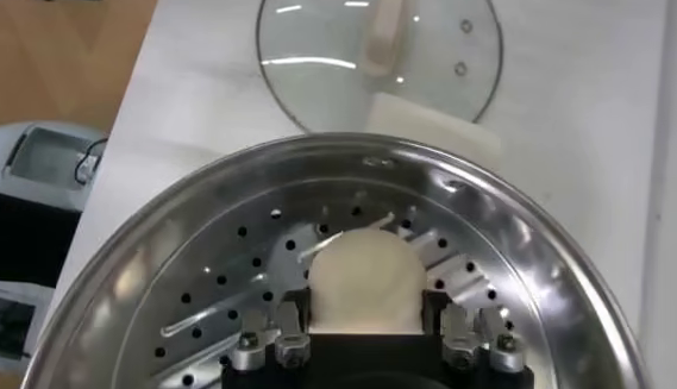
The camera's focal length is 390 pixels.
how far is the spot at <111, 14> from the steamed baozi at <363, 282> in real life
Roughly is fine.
52 inches
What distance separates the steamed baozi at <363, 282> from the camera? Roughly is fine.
9 inches
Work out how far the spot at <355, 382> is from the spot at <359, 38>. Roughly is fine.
16 inches
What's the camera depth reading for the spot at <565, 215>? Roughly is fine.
17 inches
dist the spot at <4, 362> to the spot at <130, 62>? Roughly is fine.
32 inches
